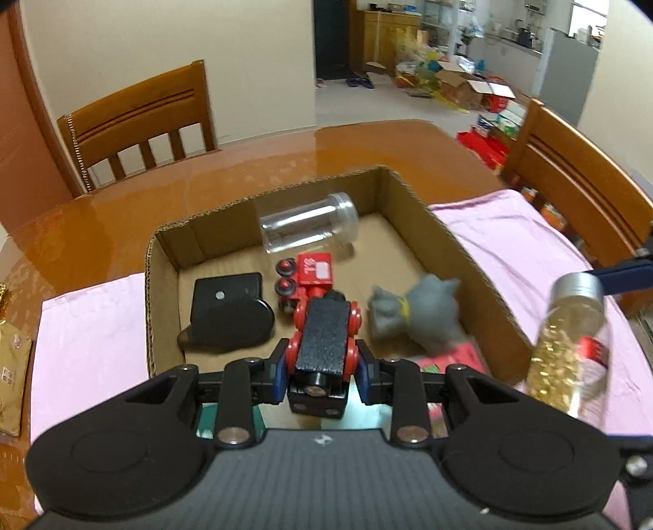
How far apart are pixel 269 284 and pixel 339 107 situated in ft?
8.340

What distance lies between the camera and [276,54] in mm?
1493

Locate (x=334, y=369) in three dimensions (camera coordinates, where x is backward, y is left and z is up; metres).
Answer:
(-0.115, -0.004, -0.037)

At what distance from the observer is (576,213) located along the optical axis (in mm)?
380

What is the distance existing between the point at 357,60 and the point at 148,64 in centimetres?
263.1

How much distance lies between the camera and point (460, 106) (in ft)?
8.098

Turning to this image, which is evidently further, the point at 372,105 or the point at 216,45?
the point at 372,105

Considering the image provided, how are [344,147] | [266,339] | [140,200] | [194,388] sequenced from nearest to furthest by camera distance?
[194,388] → [266,339] → [140,200] → [344,147]

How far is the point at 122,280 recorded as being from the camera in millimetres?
307

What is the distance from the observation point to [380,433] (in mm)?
60

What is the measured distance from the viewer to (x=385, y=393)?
10.0 centimetres

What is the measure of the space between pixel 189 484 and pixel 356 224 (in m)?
0.261

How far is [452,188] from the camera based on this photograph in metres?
0.404

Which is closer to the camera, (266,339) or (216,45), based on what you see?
(266,339)

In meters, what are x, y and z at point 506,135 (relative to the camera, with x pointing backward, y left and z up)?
(-1.338, -1.021, 0.769)

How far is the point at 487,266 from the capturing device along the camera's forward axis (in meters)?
0.311

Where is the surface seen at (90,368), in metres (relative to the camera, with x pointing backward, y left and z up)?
(-0.238, 0.243, -0.098)

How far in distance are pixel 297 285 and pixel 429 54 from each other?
12.127 ft

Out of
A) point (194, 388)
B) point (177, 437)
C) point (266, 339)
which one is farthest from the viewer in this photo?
point (266, 339)

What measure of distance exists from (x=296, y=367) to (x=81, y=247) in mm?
425

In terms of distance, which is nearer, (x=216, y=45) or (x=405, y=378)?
(x=405, y=378)

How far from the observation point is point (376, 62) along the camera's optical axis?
290.3 cm

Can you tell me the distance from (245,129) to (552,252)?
1.981 m
